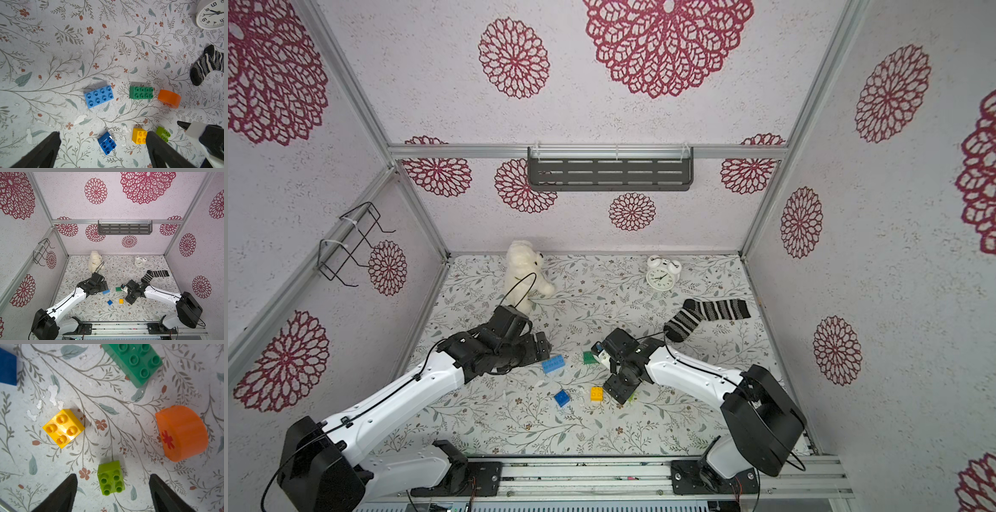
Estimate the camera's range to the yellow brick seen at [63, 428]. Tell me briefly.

It's about 10.8 cm away.

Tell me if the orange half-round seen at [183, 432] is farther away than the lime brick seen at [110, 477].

no

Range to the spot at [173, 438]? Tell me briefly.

The depth is 10.6 cm.

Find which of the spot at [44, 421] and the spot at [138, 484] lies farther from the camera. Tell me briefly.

The spot at [138, 484] is farther.

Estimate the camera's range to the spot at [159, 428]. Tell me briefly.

Around 12.8 cm.

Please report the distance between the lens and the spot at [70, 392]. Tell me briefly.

Depth: 12.0 cm.

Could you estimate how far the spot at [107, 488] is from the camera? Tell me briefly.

It's 12.3 cm away.

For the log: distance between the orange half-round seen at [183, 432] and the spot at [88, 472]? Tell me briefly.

~13.2 cm

